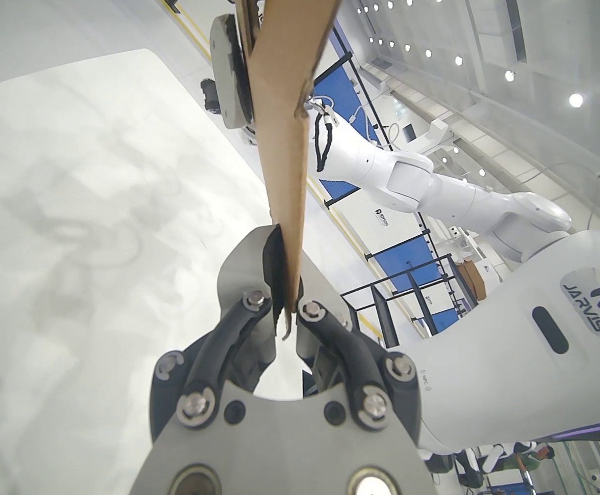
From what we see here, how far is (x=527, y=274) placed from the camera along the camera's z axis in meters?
0.379

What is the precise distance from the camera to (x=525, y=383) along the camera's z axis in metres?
0.326

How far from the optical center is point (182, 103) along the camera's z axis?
47.4 centimetres

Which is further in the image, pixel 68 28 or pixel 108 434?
pixel 68 28

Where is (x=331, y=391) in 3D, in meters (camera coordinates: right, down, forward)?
(0.009, 0.040, 0.065)

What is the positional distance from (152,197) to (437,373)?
1.900ft

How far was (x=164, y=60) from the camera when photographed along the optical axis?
1583 millimetres

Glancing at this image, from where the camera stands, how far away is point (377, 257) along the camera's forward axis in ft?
13.299

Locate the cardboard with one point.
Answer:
(286, 179)

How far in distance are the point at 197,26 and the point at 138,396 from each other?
3278 millimetres

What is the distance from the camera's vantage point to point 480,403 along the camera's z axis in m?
0.379

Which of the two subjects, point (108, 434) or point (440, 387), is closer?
point (108, 434)

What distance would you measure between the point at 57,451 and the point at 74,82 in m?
0.414

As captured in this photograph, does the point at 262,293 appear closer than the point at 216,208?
Yes

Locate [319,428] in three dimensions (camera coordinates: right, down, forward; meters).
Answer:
(0.005, 0.044, 0.056)

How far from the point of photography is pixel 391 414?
0.193ft

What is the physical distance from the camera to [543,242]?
0.434 meters

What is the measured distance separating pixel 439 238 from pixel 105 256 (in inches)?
182.71
